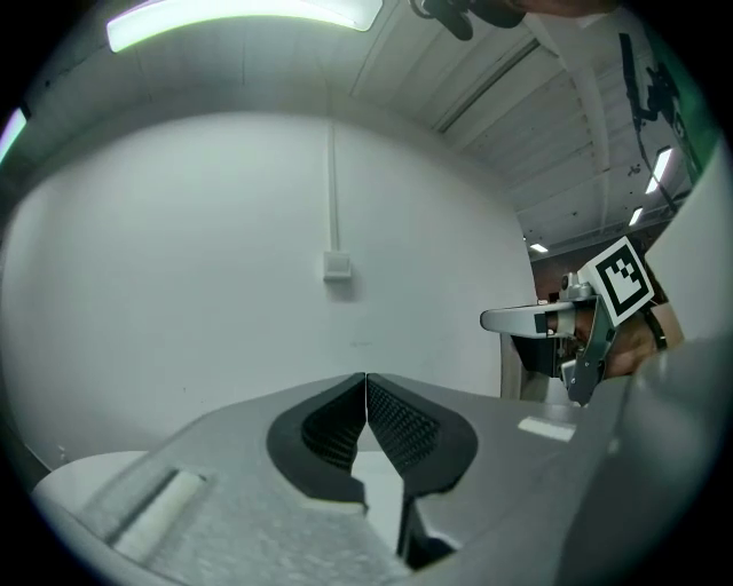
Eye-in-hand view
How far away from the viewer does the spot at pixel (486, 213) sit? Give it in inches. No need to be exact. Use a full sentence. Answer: In camera coordinates, the spot at pixel (486, 213) has a depth of 46 in.
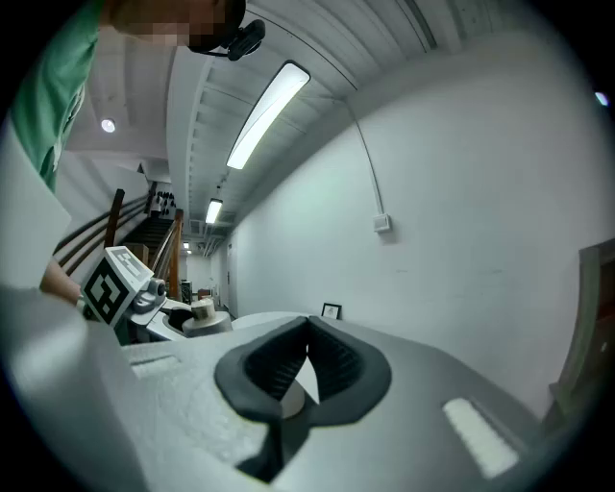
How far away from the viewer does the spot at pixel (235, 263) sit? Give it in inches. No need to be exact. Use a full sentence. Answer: In camera coordinates, the spot at pixel (235, 263) has a depth of 116 in.
